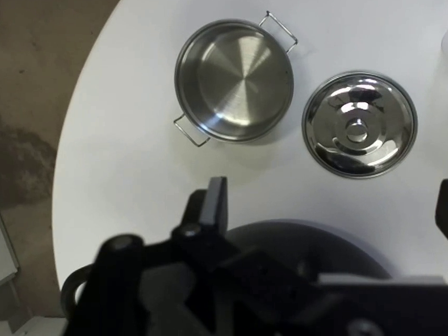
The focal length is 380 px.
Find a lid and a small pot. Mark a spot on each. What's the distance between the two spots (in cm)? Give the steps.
Lid: pixel (359, 116), depth ≈ 32.5 cm
Small pot: pixel (235, 80), depth ≈ 34.6 cm
Gap in the image plane ≈ 11.2 cm
Depth gap = 34.6 - 32.5 = 2.1 cm
Total distance = √(gap in the image plane² + depth gap²) = √(11.2² + 2.1²) = 11.4 cm
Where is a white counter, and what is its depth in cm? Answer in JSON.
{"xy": [133, 169], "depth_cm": 40.8}
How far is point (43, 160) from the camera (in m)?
1.398
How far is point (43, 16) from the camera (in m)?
1.228
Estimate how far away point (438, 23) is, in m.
0.292
